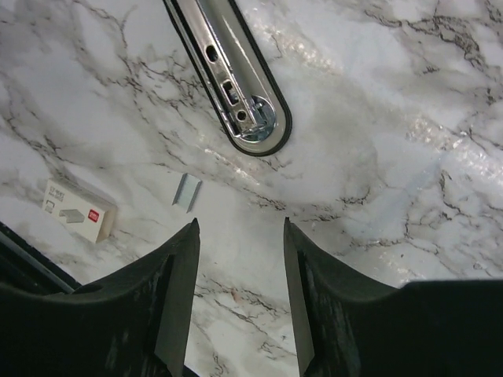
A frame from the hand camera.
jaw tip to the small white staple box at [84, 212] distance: 14.9 cm
